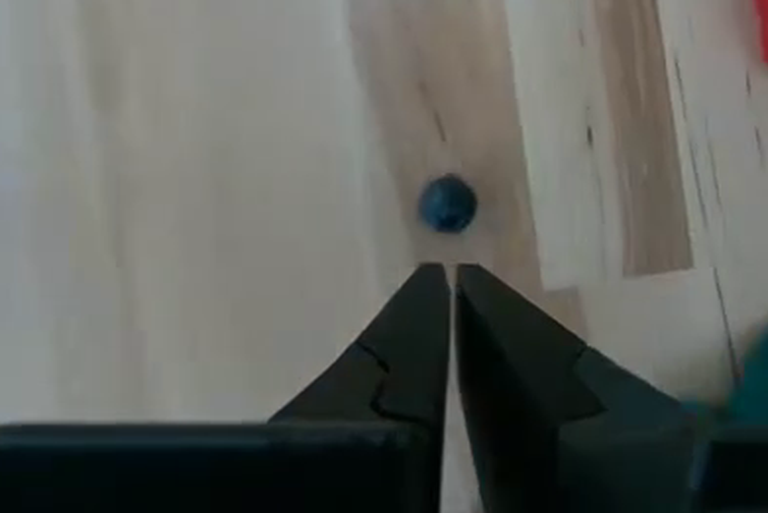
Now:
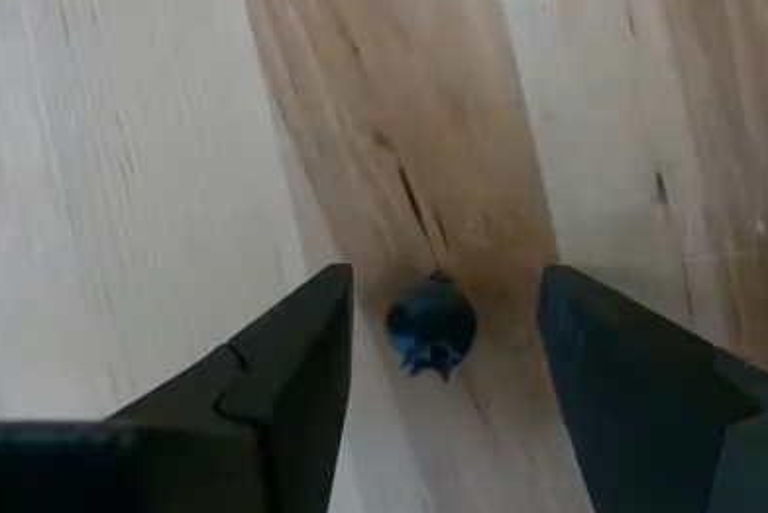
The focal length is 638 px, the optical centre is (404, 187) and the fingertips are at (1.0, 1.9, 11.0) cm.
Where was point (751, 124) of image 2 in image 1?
[642, 101]
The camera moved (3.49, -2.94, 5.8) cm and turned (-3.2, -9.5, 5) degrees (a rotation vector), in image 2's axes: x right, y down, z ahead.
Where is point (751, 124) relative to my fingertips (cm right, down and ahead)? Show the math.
In image 1: (642, 101)
Lens distortion: small
Corrected for the turn = (642, 101) rotated by (3.2, 9.5, -5) degrees = (764, 29)
Disparity in y = 29 − 124 = -95 px
Pixels from centre = 29 − 187 = -158 px
Depth = (focal length × move down − pixels from centre × move ahead) ÷ disparity = (638 × (-2.94) − (-158) × 5.8) ÷ (-95) = (-1875.72 − (-916.4)) ÷ (-95) = -959.32 ÷ (-95) = 10.1 cm
Right of the camera = (x − centre x) × depth ÷ focal length = (751 − 404) × 10.1 ÷ 638 = 5.5 cm
Down from the camera = (y − centre y) × depth ÷ focal length = (124 − 187) × 10.1 ÷ 638 = -1.0 cm
Offset = (right, down, depth) − fingertips = (5.5, -1.0, 10.1) − (1.0, 1.9, 11.0) = (4.5, -2.9, -0.9) cm
Between the fingers? no
